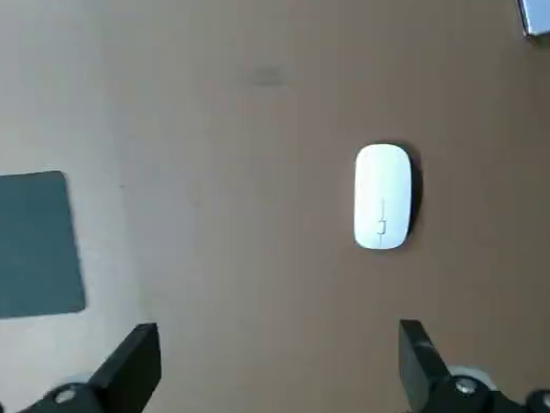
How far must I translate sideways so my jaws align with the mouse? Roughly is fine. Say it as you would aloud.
Right by eighty-nine millimetres

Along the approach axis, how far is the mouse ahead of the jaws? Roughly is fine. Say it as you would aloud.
Two hundred sixty-six millimetres

